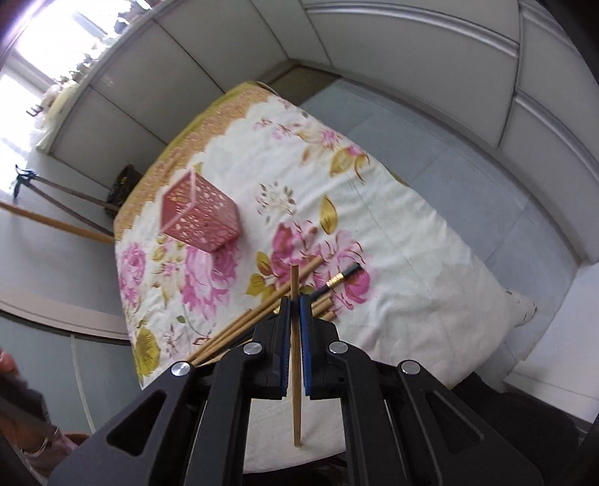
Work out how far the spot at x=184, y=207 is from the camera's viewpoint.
About 31.1 cm.
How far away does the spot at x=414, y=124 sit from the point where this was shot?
61.8 cm or so.
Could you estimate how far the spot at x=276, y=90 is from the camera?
Close to 100.7 cm.
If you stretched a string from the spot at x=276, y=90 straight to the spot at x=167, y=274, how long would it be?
Just about 108.1 cm.
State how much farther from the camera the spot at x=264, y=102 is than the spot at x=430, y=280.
23.0 cm behind.
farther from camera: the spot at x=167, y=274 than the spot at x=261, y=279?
yep
